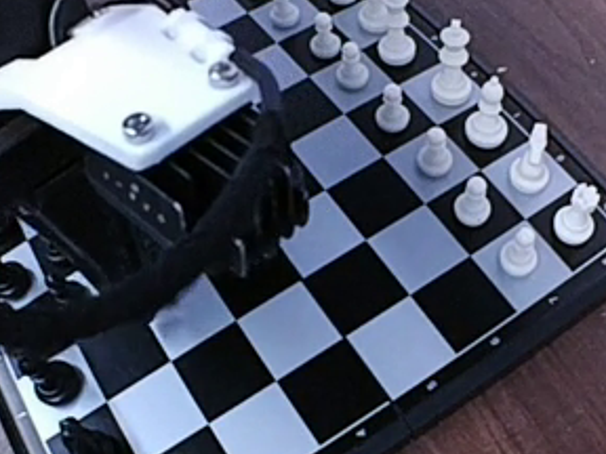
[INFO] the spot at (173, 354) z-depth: 0.285 m
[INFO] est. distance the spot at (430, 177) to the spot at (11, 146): 0.189 m
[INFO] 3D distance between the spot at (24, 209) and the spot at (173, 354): 0.109 m
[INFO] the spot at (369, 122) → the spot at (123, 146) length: 0.199 m
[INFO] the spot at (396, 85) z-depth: 0.318 m
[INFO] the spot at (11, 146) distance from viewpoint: 0.187 m
